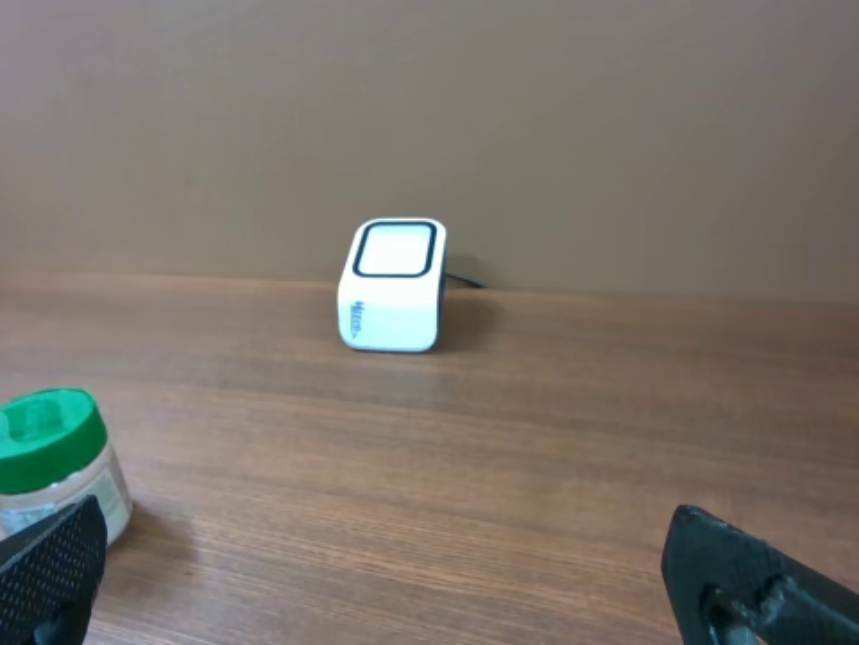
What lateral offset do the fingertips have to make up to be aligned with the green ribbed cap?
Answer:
Left by 7.1 in
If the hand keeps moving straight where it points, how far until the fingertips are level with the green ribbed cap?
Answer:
6.7 in
